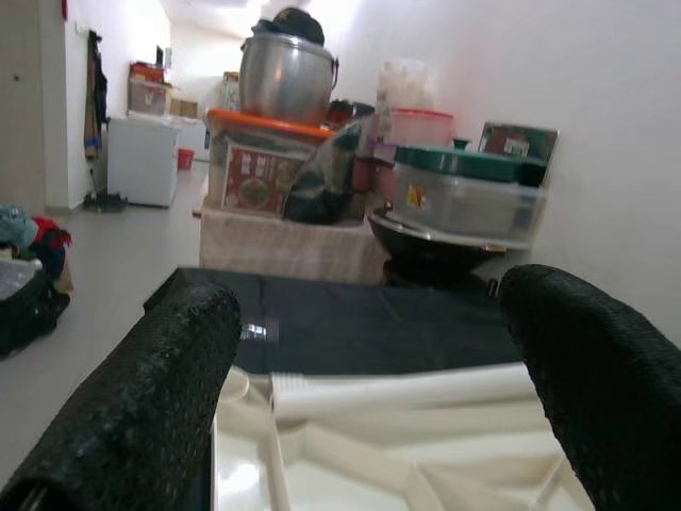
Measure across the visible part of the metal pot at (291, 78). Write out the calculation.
Physical span ~ 27.4 cm
Endpoints: (240, 68), (332, 87)
Apparent span = sqrt((332 - 240)**2 + (87 - 68)**2) = 94 px
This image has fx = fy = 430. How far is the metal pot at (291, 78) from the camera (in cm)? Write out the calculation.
Depth = focal length * physical span / apparent span = 430 * 27.4 / 94 = 125.3 cm
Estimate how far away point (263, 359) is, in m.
0.519
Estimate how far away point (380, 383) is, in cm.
43.8
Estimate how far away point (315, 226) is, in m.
1.254
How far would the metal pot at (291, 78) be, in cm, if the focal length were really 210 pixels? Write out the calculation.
Depth = focal length * physical span / apparent span = 210 * 27.4 / 94 = 61.2 cm
